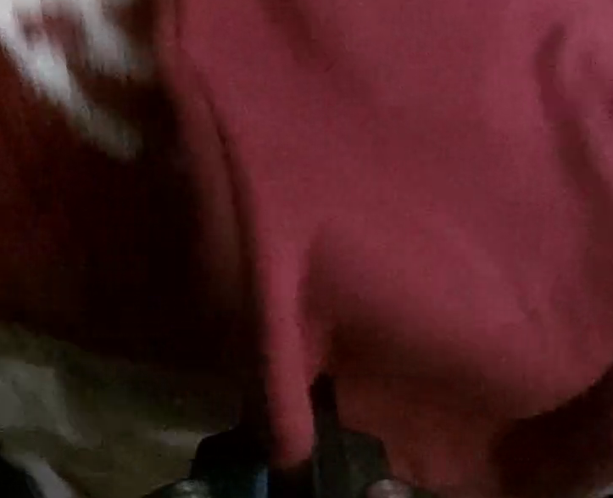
Prompt: Find the maroon garment. Give the pixel, then the depth in cm.
Response: (425, 93), 15.5 cm

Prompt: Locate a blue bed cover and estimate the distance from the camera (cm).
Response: Not in the image

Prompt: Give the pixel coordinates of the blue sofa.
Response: No blue sofa in this image

